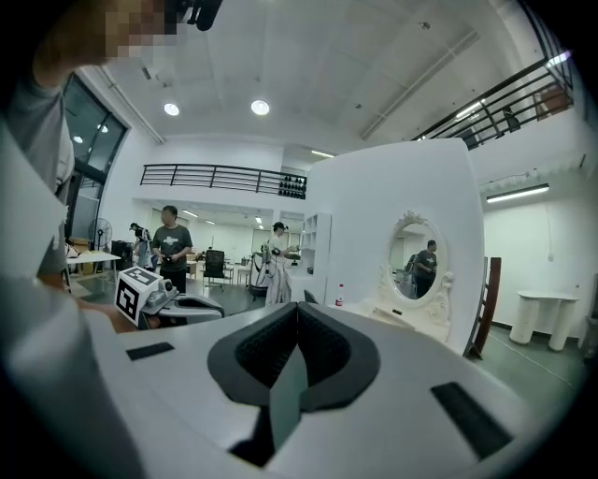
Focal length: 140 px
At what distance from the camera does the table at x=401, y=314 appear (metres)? Along the camera's viewing axis, the table at x=401, y=314 is 0.80 m out.
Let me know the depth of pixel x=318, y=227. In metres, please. Pixel x=318, y=227 has a depth from the camera of 2.35 m.
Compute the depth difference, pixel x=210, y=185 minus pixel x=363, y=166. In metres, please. The extra depth of pixel x=210, y=185 over pixel x=363, y=166 is 2.30 m.
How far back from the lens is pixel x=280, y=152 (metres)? The depth at pixel x=280, y=152 is 4.66 m.
